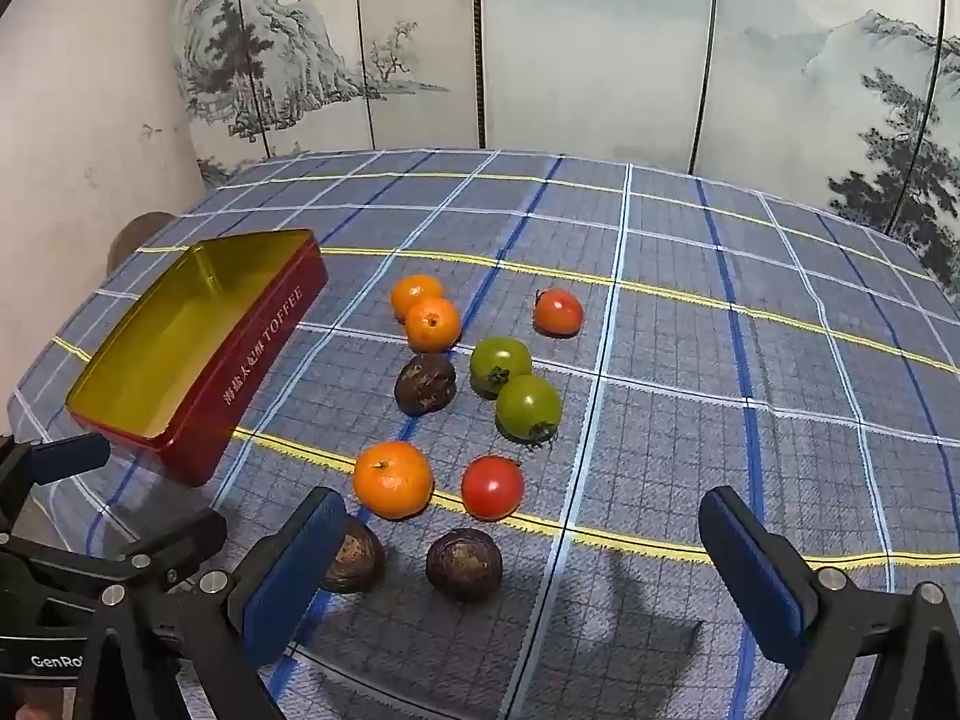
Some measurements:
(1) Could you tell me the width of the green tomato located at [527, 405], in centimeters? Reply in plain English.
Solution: The span of the green tomato located at [527, 405] from edge to edge is 3.5cm.
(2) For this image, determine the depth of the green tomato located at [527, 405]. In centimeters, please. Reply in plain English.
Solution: The range from the camera to the green tomato located at [527, 405] is 22.1cm.
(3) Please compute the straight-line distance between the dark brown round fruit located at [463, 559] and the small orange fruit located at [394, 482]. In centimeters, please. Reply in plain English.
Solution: The estimated distance from the small orange fruit located at [394, 482] to the dark brown round fruit located at [463, 559] is 4.9cm.
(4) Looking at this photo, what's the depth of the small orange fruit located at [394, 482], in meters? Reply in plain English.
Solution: The small orange fruit located at [394, 482] appears at a camera distance of 0.189m.
